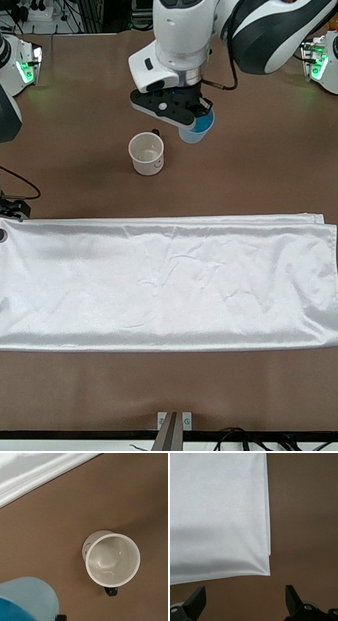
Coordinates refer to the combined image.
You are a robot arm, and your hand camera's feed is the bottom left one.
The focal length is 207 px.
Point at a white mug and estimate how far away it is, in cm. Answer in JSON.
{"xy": [112, 561], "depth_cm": 43.5}
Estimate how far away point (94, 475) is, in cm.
39.9
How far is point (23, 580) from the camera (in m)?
0.181
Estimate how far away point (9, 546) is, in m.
0.422
